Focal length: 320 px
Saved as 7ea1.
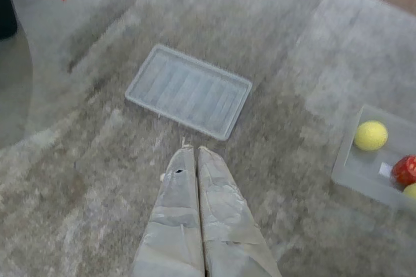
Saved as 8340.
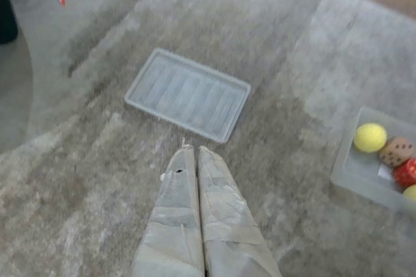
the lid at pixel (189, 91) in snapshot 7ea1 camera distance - 79.5 cm.
